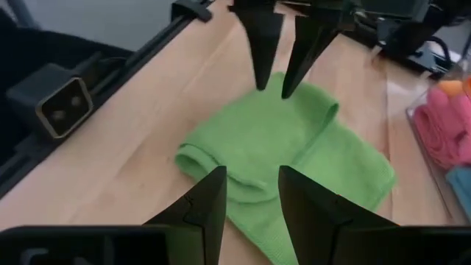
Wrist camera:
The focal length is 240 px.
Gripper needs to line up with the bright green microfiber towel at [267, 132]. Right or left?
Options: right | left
right

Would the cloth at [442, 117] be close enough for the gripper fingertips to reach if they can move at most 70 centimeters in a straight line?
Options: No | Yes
Yes

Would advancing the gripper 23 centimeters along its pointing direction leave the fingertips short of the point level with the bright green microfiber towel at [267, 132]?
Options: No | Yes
No

